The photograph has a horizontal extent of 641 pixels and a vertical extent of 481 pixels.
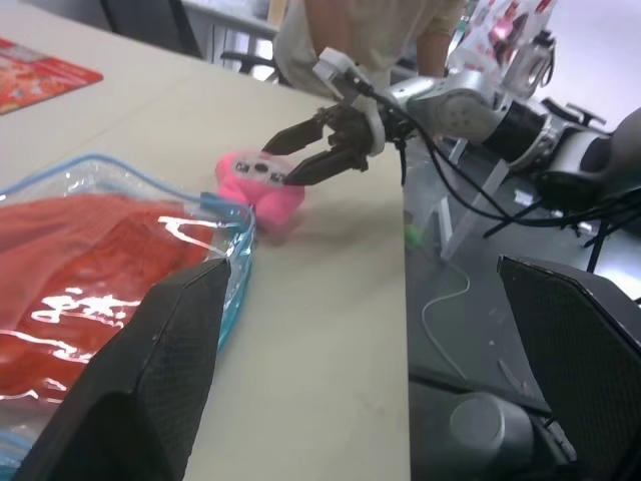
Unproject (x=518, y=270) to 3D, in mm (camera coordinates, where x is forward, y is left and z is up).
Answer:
(93, -47, -7)

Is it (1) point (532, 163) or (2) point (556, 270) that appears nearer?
(2) point (556, 270)

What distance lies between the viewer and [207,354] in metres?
0.081

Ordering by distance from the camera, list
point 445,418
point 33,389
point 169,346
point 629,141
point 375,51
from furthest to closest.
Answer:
point 375,51 > point 445,418 > point 629,141 > point 33,389 > point 169,346

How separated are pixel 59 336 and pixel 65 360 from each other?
0.056 feet

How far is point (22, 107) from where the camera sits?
17.65 inches

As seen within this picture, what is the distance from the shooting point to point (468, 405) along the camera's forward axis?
458 mm

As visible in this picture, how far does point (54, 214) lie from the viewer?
29.6 centimetres

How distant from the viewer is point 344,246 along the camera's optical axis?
0.401m

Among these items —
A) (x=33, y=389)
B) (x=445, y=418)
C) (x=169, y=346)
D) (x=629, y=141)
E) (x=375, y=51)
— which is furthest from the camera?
(x=375, y=51)

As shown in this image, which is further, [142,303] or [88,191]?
[88,191]

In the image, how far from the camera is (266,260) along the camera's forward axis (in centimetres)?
35.2

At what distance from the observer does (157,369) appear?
0.060 metres

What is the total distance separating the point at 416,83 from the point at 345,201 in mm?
148

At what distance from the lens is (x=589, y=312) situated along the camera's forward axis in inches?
2.71

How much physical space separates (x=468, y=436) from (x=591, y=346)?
425 mm

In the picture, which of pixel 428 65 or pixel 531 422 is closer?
pixel 531 422

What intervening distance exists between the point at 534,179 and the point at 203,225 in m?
0.325

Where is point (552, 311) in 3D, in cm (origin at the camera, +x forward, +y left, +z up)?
(7.9, -4.7, -1.4)

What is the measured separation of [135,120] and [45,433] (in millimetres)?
515

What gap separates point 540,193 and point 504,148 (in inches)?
2.37

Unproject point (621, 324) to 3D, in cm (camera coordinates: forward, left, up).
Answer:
(6.3, -4.9, -1.3)

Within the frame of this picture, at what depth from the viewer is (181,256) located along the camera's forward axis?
0.305 metres
